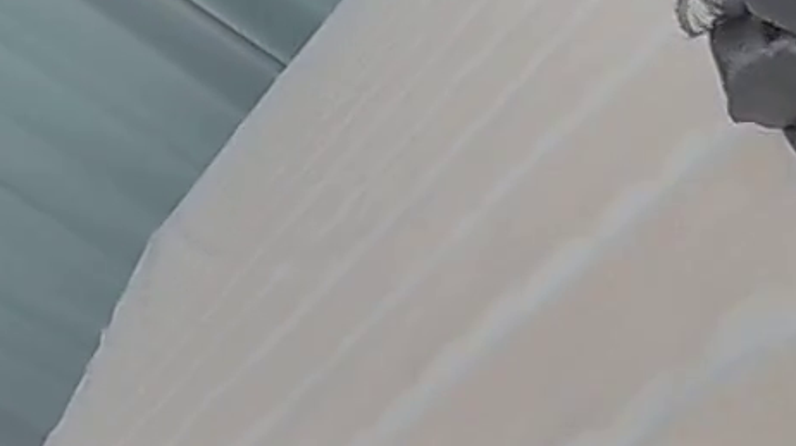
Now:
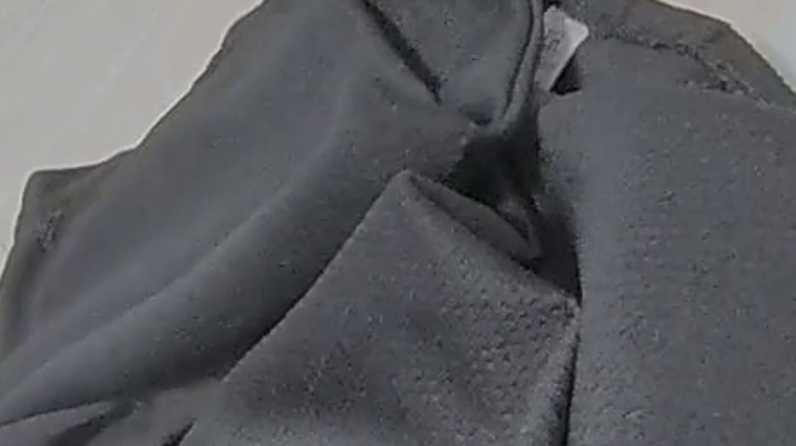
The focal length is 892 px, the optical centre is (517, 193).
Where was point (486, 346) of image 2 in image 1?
out of view
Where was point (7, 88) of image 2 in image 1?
out of view
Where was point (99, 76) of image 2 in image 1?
out of view
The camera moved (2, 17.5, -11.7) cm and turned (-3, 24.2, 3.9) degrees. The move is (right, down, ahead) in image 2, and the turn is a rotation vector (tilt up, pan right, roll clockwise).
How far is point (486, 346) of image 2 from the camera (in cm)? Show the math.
In image 1: out of view, so can't triangulate
Depth by eye ≈ 13.4 cm
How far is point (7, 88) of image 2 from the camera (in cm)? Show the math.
In image 1: out of view, so can't triangulate
Depth by eye ≈ 42.9 cm
